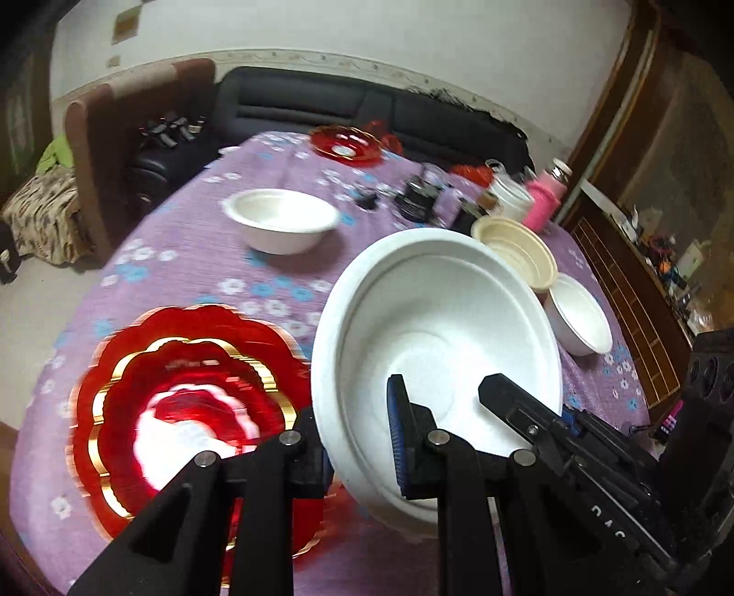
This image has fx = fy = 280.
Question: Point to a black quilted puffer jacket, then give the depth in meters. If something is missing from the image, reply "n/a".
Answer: n/a

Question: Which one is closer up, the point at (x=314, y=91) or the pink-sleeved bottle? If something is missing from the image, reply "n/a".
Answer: The pink-sleeved bottle

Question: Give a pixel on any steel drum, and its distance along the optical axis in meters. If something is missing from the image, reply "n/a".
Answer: n/a

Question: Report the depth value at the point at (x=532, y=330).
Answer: 0.140 meters

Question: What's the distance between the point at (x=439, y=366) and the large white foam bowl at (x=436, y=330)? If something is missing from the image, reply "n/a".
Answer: 0.020 meters

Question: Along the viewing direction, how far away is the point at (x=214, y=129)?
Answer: 1.111 meters

